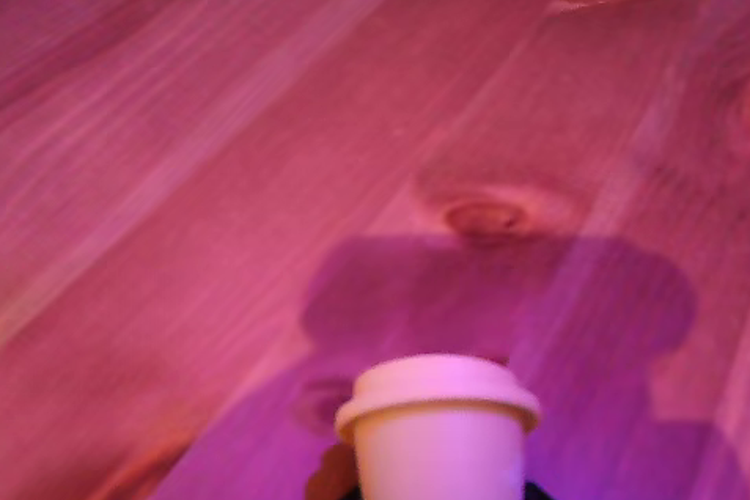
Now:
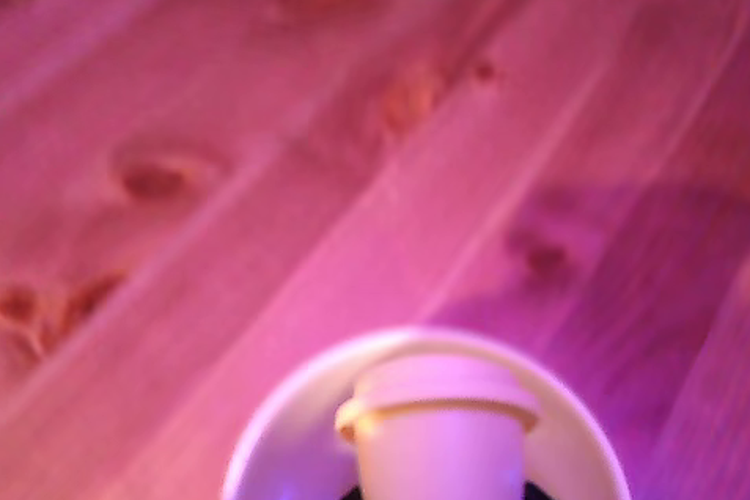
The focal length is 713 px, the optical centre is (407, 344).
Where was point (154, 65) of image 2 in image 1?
[435, 70]
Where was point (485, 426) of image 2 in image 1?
moved
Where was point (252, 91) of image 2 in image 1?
[573, 102]
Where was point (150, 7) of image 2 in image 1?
[404, 1]
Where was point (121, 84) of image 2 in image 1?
[401, 92]
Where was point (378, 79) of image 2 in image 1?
[722, 88]
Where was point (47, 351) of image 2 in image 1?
hidden
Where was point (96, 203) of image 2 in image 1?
[421, 251]
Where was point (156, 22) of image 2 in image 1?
[418, 19]
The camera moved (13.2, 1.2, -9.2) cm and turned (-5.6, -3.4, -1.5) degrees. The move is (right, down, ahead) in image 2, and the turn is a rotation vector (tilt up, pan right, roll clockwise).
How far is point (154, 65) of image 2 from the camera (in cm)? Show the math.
In image 1: (435, 70)
Lens distortion: small
With the camera's turn undone = (435, 70) rotated by (5.6, 3.4, 1.5) degrees = (488, -13)
Disparity in x = 488 - 154 = 334 px
Pixels from centre = 488 - 407 = 81 px
Depth = (focal length * move right - pixels from centre * move ahead) / disparity = (713 * 13.2 - 81 * (-9.2)) / 334 = (9411.6 - (-745.2)) / 334 = 10156.8 / 334 = 30.4 cm
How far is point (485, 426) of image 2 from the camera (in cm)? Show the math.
In image 1: it moved, so can't triangulate
Estimated depth ~ 11.7 cm
